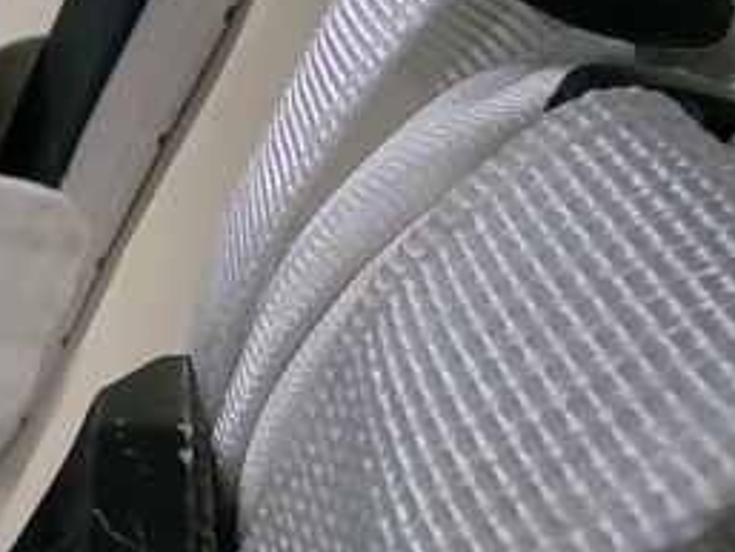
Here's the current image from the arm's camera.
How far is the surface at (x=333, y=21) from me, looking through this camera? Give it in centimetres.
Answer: 7.8 cm
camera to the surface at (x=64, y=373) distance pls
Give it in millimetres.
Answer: 357 mm
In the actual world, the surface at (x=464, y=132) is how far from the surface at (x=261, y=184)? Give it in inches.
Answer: 0.7 in
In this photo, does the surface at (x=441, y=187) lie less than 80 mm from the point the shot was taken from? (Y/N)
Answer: Y
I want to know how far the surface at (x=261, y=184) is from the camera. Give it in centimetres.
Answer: 8.0 cm
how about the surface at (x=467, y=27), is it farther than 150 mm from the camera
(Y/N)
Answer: N
